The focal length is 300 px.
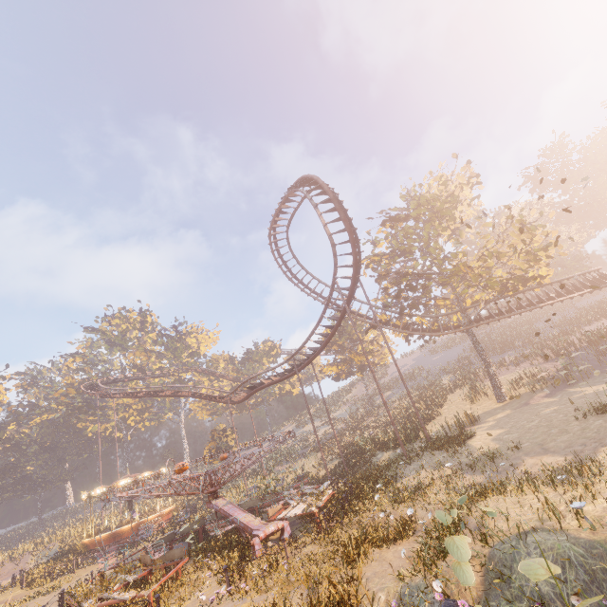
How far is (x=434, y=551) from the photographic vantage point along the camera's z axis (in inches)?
284

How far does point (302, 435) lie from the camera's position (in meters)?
53.8

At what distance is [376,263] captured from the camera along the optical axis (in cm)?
3106

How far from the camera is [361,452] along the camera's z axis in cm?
2400

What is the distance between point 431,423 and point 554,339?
20.5 m

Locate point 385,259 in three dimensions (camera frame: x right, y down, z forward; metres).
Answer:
(7.98, -4.29, 29.53)

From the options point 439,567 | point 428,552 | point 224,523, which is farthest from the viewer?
point 224,523

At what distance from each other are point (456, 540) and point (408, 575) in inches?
96.4

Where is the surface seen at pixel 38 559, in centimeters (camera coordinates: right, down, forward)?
(-3082, 2971, 3528)

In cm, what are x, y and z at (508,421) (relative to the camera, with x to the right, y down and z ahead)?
(1234, 709, 1823)

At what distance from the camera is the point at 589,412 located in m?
13.5

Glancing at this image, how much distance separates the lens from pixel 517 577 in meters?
5.36

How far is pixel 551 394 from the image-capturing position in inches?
846

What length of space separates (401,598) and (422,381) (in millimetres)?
46117

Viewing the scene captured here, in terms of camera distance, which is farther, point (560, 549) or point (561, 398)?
point (561, 398)

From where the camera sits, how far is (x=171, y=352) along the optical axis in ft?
228

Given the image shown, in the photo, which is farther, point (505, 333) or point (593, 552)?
point (505, 333)

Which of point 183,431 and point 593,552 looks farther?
point 183,431

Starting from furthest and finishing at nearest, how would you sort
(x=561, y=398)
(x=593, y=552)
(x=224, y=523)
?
(x=561, y=398)
(x=224, y=523)
(x=593, y=552)

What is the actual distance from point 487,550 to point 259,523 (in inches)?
405

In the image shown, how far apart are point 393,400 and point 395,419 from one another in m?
12.1

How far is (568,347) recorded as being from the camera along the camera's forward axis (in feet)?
90.2

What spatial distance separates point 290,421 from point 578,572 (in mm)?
72019
